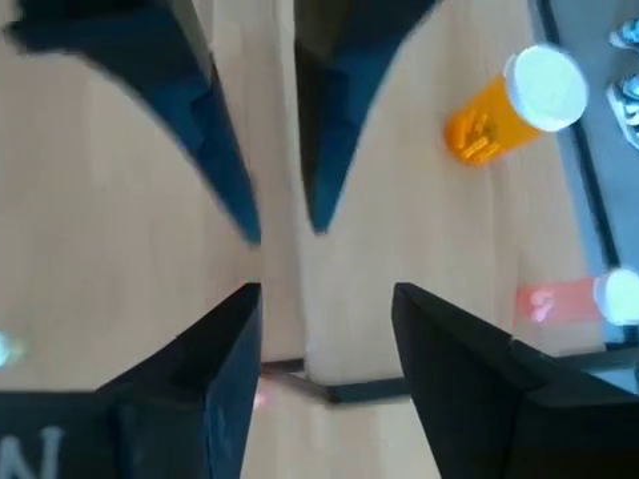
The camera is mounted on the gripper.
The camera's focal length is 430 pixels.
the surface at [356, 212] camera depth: 9.9 inches
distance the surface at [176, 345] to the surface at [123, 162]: 13.0 inches
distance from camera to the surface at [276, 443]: 13.5 inches
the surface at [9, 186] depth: 12.7 inches
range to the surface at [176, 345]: 2.8 inches
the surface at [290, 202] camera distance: 15.6 inches
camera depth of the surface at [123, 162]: 14.0 inches
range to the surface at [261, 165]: 15.6 inches
